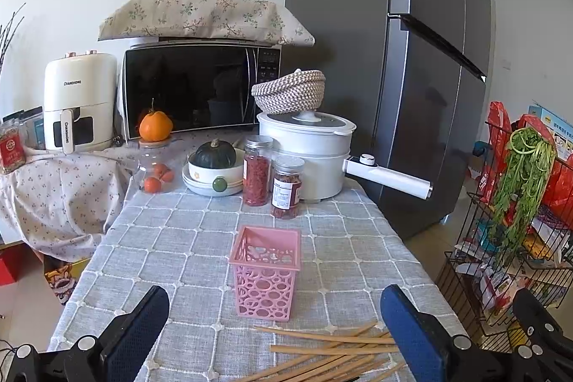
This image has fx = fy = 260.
With col = int(2 * x / width), which index would the tall dark-grey fridge near (381, 66) get, column 0 or column 1?
Answer: column 1
Seen through the front of a slide of this image, which side holds the tall dark-grey fridge near (381, 66), right or left?
Answer: right
